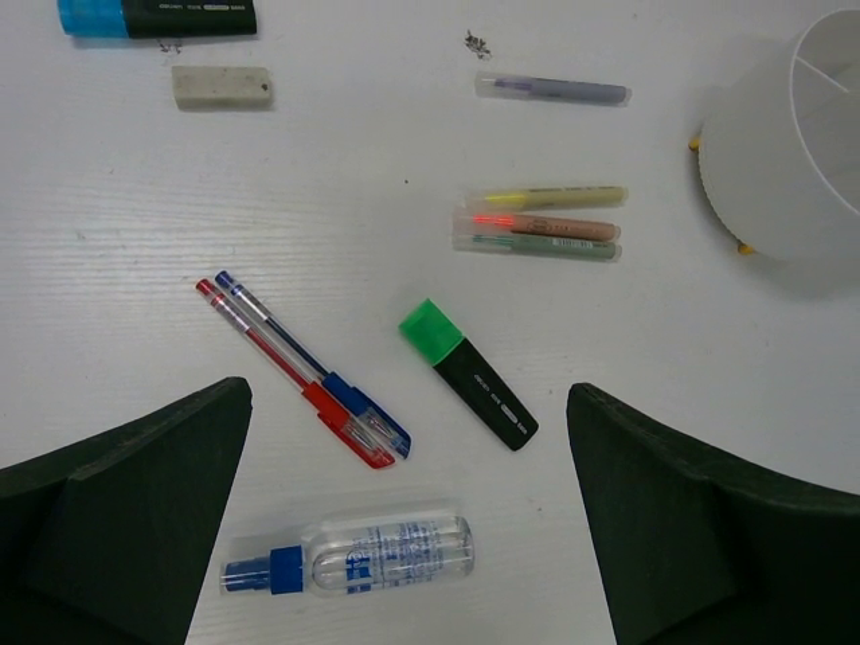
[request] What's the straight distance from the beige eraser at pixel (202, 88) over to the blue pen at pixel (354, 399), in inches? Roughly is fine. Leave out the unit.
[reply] 8
